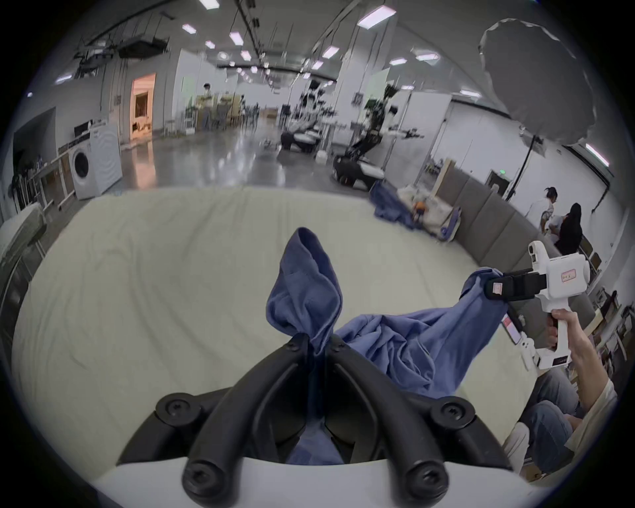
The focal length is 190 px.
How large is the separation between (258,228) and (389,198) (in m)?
0.65

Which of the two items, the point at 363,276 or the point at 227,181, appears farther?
the point at 227,181

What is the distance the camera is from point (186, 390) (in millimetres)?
196

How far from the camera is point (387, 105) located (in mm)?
1709

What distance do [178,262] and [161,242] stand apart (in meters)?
0.11

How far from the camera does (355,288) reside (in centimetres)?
45.0

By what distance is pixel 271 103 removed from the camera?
4732mm

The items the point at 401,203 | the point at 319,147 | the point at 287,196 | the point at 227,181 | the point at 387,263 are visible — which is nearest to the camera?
the point at 387,263

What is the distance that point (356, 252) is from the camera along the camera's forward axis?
564mm

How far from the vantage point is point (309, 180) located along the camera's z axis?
2.33m

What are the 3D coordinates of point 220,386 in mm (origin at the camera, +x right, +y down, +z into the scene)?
(-153, 206, 222)

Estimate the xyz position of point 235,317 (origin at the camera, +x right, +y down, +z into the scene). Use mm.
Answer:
(-156, 119, 321)

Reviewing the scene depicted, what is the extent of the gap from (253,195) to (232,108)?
639.7 centimetres

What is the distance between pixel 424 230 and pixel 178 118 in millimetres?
6763

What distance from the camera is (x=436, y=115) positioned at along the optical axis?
1.77 meters

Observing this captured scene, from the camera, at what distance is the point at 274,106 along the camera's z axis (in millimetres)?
4832

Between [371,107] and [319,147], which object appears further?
[319,147]

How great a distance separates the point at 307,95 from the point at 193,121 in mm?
4014

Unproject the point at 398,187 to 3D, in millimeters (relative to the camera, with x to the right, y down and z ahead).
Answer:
(1342, -1131, 2828)

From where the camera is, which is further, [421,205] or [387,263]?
[421,205]

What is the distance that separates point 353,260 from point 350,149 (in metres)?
2.31

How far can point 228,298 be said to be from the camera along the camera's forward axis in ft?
1.14

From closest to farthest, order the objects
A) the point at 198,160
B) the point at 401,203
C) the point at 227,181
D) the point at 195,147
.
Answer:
1. the point at 401,203
2. the point at 227,181
3. the point at 198,160
4. the point at 195,147
